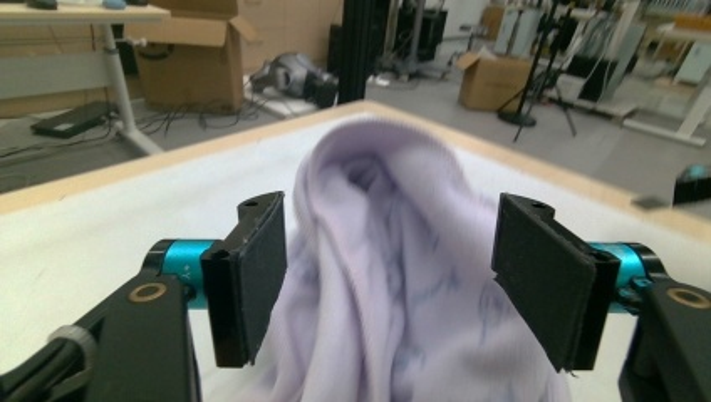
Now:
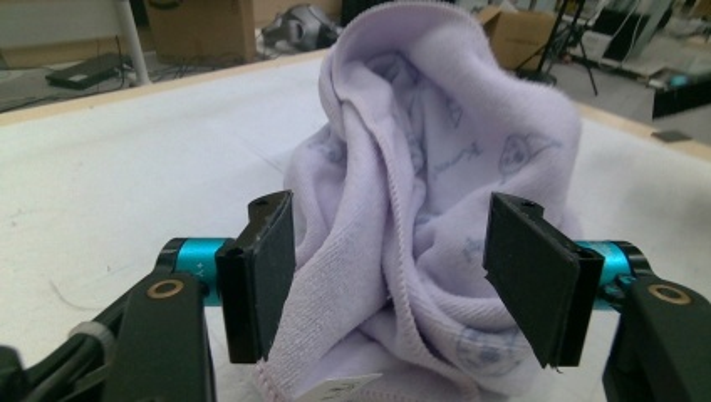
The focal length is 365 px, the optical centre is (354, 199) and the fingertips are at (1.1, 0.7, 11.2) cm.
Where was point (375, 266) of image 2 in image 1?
out of view
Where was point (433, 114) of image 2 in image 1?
[411, 230]
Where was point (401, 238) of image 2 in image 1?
out of view
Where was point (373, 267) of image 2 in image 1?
out of view
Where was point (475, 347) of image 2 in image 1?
out of view
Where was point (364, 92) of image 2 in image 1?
[339, 211]
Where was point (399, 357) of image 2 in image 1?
out of view
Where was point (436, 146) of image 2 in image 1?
[415, 267]
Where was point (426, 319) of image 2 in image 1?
out of view
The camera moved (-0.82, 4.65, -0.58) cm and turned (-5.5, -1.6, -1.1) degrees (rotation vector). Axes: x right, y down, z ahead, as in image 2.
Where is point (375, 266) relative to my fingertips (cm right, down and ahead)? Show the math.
Same point in image 1: out of view, so can't triangulate
Depth ≈ 15.1 cm
Right of the camera = (x − centre x) × depth / focal length = (375 − 354) × 15.1 / 365 = 0.9 cm
Down from the camera = (y − centre y) × depth / focal length = (266 − 199) × 15.1 / 365 = 2.8 cm
Offset = (right, down, depth) − fingertips = (0.9, 2.8, 15.1) − (1.1, 0.7, 11.2) = (-0.2, 2.1, 3.9) cm
Between the fingers? no
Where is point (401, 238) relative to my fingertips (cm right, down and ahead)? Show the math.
Same point in image 1: out of view, so can't triangulate
Depth ≈ 14.7 cm
Right of the camera = (x − centre x) × depth / focal length = (401 − 354) × 14.7 / 365 = 1.9 cm
Down from the camera = (y − centre y) × depth / focal length = (238 − 199) × 14.7 / 365 = 1.6 cm
Offset = (right, down, depth) − fingertips = (1.9, 1.6, 14.7) − (1.1, 0.7, 11.2) = (0.8, 0.9, 3.5) cm
Between the fingers? no
